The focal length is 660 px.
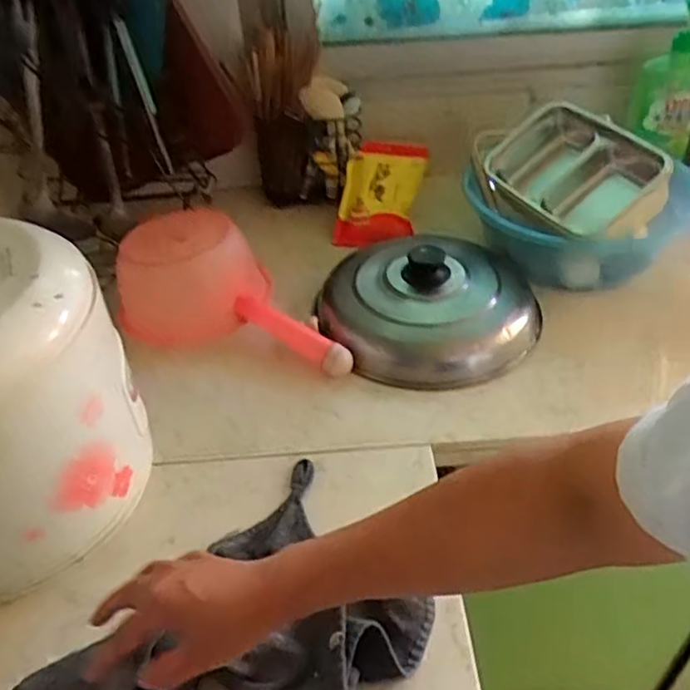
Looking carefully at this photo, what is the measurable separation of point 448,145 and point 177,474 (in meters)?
0.802

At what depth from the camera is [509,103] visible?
1079 millimetres

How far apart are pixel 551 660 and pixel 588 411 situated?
23.45 inches

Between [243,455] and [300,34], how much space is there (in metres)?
0.649

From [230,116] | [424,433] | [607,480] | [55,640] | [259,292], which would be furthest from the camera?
[230,116]

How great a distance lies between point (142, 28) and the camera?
779mm

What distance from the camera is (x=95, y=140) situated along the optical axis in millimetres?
839

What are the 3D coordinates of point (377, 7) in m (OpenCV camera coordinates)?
(0.049, -0.521, 1.024)

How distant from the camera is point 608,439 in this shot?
362mm

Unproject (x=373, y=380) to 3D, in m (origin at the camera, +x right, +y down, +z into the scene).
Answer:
(0.032, 0.040, 0.742)

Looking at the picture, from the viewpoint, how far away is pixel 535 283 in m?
0.876

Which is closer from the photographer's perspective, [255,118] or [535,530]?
[535,530]

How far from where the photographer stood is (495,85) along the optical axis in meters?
1.059

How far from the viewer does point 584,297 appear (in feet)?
2.821

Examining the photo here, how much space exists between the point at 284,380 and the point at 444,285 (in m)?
0.224

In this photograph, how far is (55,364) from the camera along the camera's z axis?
0.487 meters

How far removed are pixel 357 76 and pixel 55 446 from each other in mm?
850

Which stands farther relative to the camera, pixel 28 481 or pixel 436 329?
pixel 436 329

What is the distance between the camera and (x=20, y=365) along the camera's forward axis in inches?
18.20

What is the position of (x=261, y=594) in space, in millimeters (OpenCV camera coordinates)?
(-53, 157, 417)

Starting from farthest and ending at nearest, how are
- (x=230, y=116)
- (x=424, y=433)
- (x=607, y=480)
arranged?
(x=230, y=116) > (x=424, y=433) > (x=607, y=480)

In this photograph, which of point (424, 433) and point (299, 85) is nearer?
point (424, 433)

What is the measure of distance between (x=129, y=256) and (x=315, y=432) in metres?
0.316
